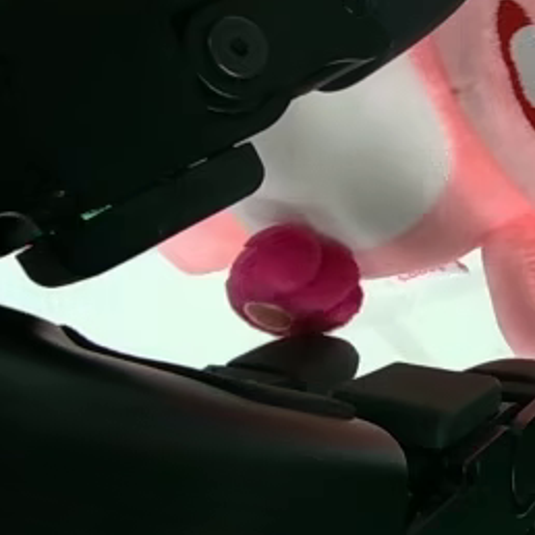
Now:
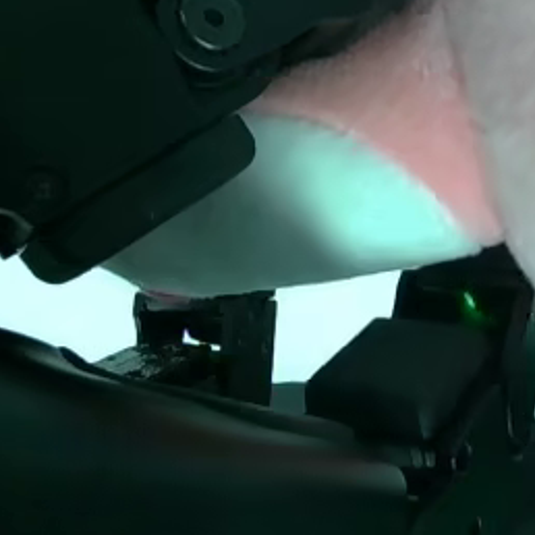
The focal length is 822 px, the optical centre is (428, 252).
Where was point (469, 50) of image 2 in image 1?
[527, 101]
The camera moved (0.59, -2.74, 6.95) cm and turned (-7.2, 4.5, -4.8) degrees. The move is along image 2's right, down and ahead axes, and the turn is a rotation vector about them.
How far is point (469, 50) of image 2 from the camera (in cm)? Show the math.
In image 1: (527, 101)
Lens distortion: small
Without the rotation = (527, 101) rotated by (7.2, -4.5, 4.8) degrees = (481, -1)
Shift in y = -1 - 50 = -51 px
Pixels from centre = -1 - 252 = -253 px
Depth = (focal length × move down - pixels from centre × move ahead) / shift = (822 × (-2.74) - (-253) × 6.95) / (-51) = (-2252.28 - (-1758.35)) / (-51) = -493.93 / (-51) = 9.7 cm
